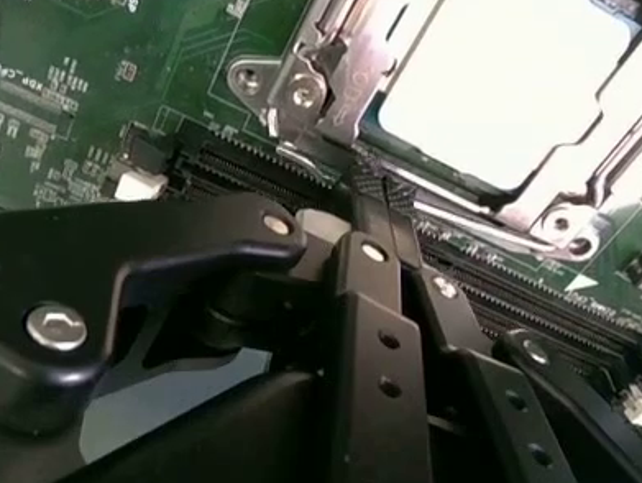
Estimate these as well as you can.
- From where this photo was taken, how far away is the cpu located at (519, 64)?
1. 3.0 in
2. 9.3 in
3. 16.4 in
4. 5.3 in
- 4
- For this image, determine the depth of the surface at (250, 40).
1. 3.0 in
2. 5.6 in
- 2
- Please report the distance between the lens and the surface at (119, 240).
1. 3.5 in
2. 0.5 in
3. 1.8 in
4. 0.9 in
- 1
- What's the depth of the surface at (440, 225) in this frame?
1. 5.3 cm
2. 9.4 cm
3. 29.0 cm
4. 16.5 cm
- 4
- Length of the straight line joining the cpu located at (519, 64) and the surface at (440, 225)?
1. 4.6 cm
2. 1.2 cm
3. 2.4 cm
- 1
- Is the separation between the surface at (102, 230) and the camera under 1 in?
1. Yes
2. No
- 2
